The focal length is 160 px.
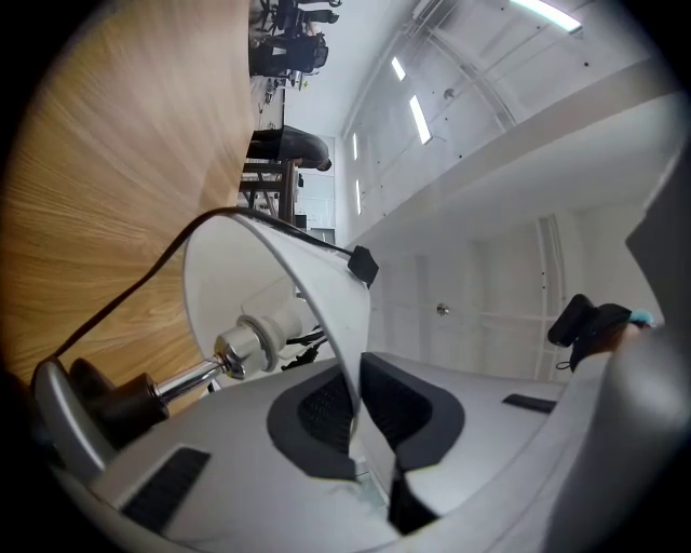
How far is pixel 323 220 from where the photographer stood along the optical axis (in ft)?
19.672

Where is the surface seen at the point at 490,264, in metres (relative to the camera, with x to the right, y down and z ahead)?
(2.043, -0.164, 1.921)

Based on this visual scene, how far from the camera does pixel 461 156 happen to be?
2164 millimetres

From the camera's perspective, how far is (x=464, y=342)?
236.2cm

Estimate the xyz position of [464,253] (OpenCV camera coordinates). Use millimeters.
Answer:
(1875, -360, 2316)

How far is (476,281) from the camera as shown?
2.154 meters

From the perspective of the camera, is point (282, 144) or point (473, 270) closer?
point (282, 144)

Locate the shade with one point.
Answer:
(319, 286)

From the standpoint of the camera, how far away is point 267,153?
157.5cm

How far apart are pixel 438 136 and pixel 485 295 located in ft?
10.163

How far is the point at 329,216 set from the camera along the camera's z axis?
607.2 cm

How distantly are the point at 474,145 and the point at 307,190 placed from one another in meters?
5.509

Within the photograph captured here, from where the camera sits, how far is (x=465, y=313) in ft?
7.727

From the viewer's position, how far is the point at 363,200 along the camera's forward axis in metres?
5.317

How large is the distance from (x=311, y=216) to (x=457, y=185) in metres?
5.487

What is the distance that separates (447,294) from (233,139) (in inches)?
129.11

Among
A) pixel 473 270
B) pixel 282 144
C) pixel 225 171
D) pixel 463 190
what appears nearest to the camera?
pixel 225 171

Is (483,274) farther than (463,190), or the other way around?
(483,274)
